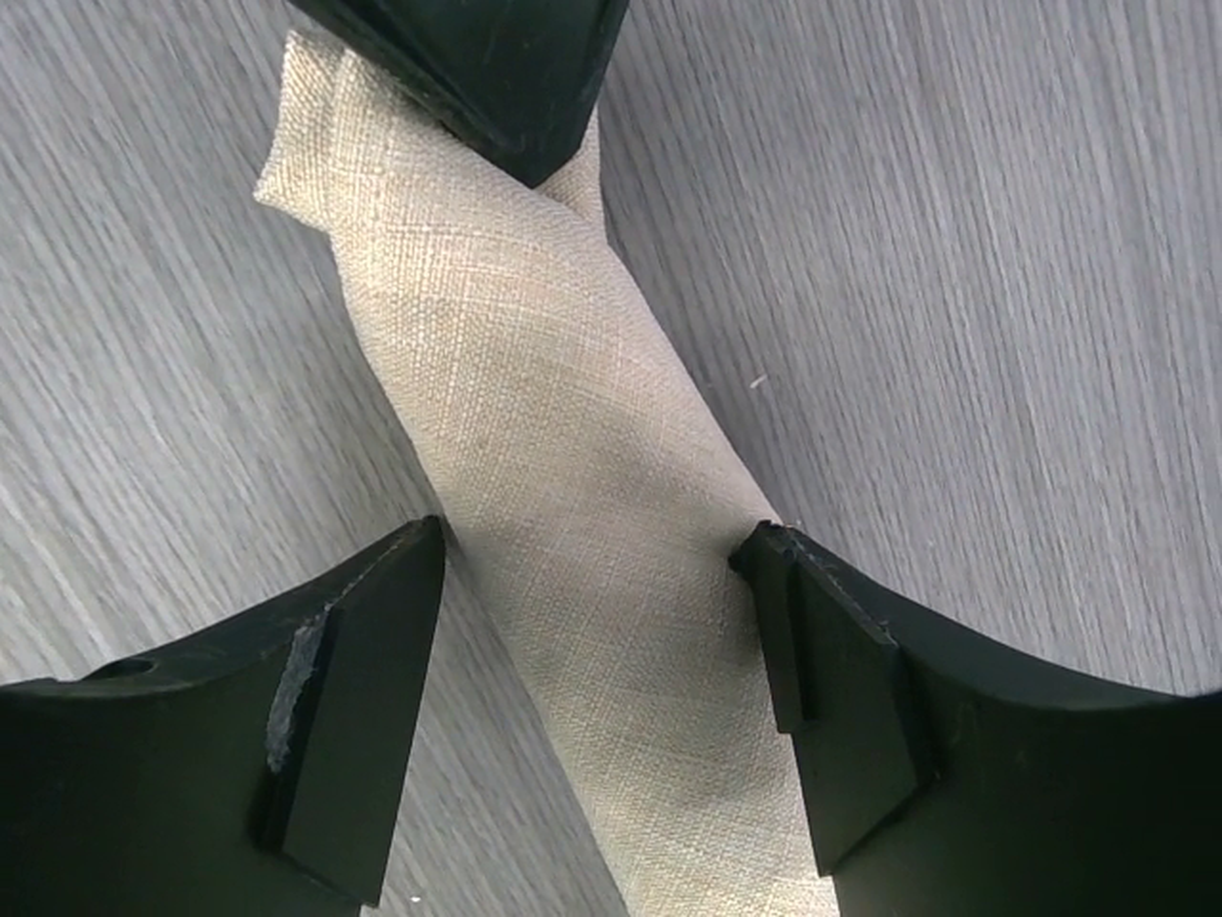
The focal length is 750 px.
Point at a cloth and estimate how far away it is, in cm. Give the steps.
Position in the image: (600, 501)
Endpoints: (453, 531), (702, 401)
Apparent size = √((702 - 453)² + (531 - 401)²) = 281 px
Actual size ≈ 5.2 cm
Distance = focal length · actual size / apparent size = 750 · 5.2 / 281 = 13.9 cm
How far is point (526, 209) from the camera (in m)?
0.124
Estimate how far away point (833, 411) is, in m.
0.166
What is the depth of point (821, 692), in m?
0.111
